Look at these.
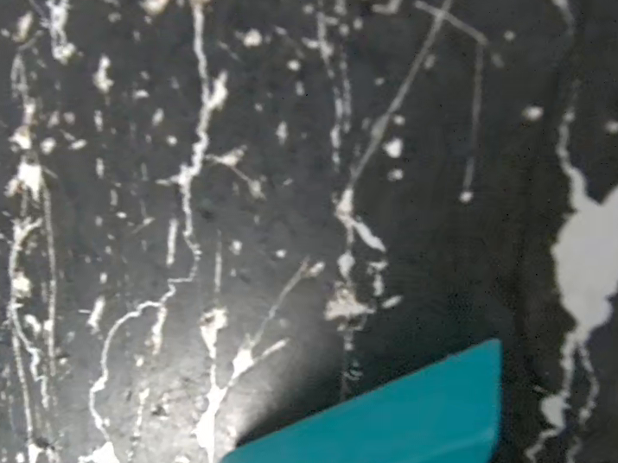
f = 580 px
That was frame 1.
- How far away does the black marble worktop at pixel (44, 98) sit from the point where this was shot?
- Around 11.6 cm
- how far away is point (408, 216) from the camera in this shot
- Around 9.8 cm
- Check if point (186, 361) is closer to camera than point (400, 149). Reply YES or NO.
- NO
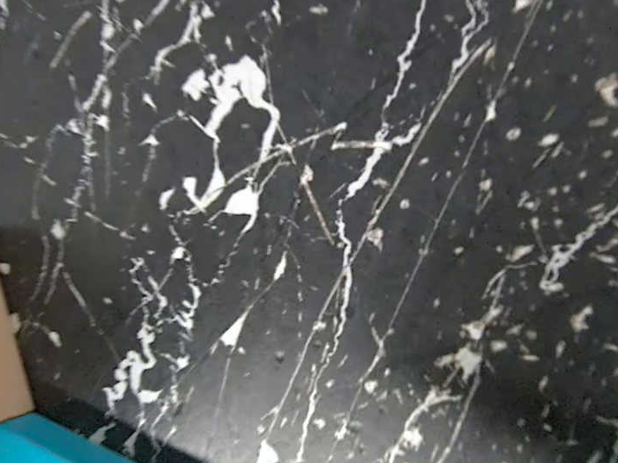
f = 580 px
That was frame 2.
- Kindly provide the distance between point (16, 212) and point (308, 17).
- Around 10.8 cm
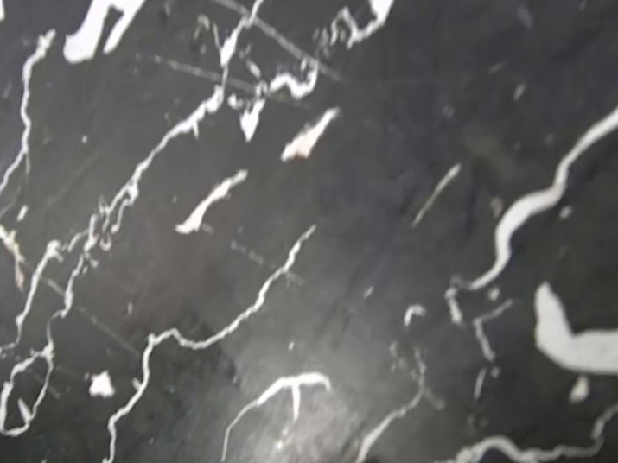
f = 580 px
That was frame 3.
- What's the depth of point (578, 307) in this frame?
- Around 8.6 cm
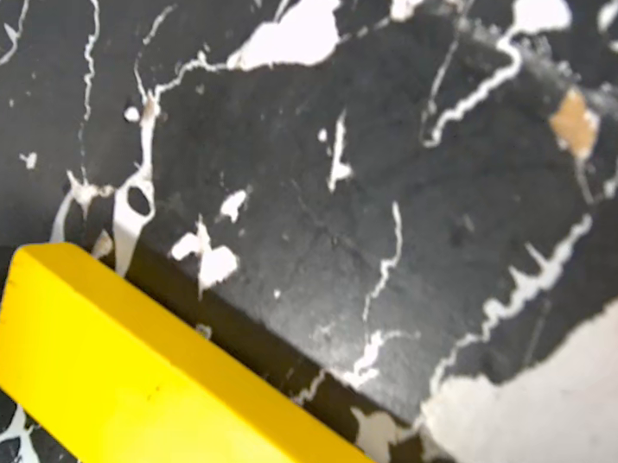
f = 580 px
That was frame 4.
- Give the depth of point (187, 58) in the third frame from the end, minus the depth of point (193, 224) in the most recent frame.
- 5.0 cm
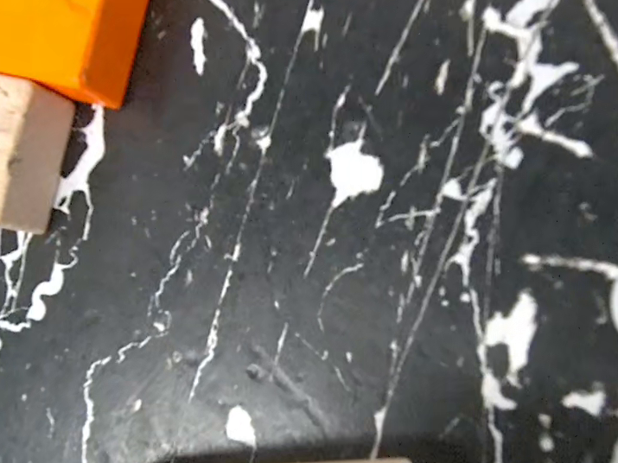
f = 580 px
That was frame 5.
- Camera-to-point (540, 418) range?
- Around 9.4 cm
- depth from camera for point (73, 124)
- Around 13.4 cm
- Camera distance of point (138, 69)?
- Around 13.0 cm
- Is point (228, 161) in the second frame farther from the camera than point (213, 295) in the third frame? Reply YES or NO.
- YES
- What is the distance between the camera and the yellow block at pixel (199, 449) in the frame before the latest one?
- Around 8.9 cm
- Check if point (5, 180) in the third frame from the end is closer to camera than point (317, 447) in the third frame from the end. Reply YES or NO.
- NO
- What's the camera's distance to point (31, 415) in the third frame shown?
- Around 13.1 cm
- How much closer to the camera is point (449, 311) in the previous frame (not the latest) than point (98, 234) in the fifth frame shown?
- 3.3 cm
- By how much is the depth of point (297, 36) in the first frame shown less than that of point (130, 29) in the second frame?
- 7.5 cm
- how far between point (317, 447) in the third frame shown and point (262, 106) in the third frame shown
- Around 5.9 cm
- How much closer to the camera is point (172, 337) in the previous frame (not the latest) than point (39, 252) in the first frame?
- 2.5 cm
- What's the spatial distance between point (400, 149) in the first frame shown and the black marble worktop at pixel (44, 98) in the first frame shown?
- Around 7.1 cm
